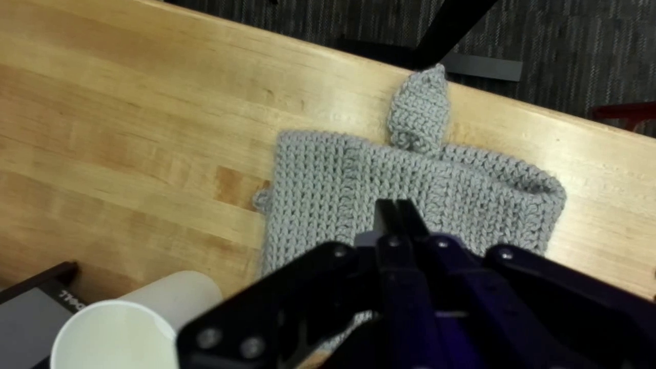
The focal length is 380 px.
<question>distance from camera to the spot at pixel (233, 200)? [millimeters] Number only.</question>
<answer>287</answer>
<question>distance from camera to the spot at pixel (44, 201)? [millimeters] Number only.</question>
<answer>298</answer>
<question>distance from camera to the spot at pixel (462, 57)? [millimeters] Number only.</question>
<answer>1165</answer>
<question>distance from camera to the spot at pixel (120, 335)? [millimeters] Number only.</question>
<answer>239</answer>
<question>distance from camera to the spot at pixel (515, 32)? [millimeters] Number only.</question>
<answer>1168</answer>
